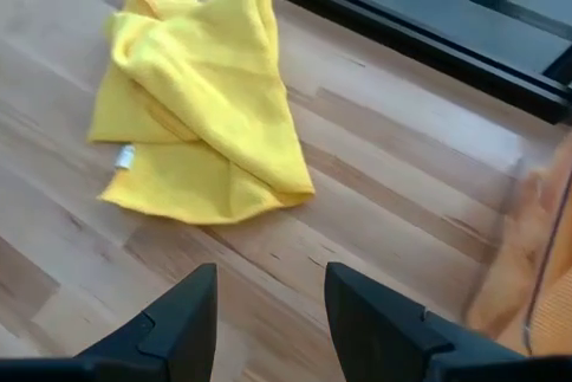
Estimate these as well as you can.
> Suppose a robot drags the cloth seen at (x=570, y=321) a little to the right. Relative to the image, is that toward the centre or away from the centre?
away from the centre
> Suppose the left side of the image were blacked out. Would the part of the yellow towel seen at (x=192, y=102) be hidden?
yes
